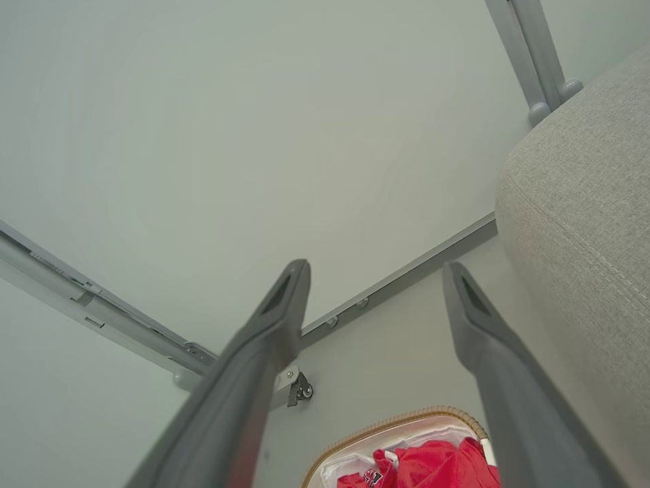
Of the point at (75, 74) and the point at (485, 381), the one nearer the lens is the point at (485, 381).
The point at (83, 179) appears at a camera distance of 663 mm.
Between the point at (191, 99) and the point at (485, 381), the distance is 641 mm.
